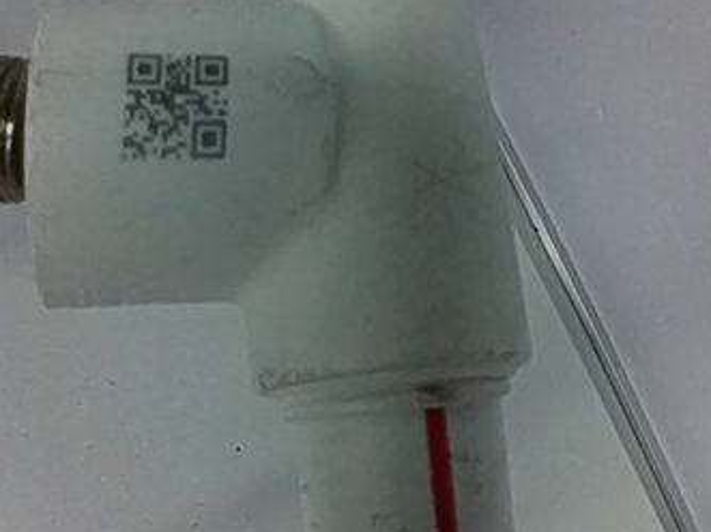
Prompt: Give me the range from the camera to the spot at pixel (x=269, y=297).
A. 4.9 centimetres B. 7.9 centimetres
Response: B. 7.9 centimetres

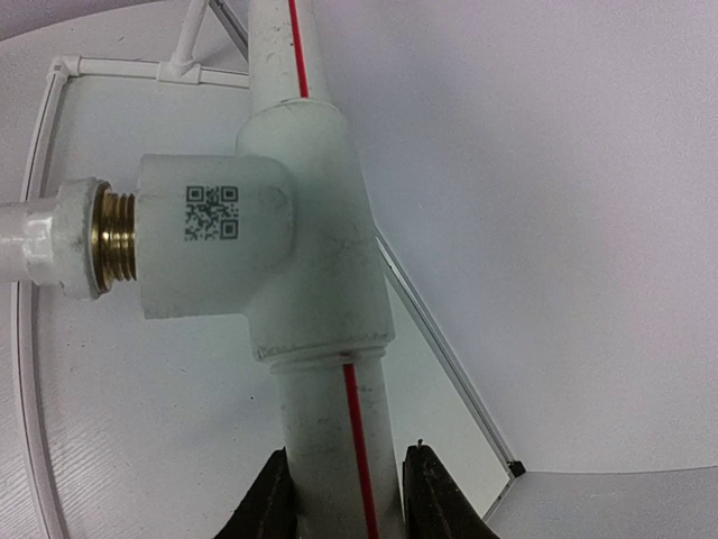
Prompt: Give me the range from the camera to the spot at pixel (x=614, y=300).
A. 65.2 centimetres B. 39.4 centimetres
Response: B. 39.4 centimetres

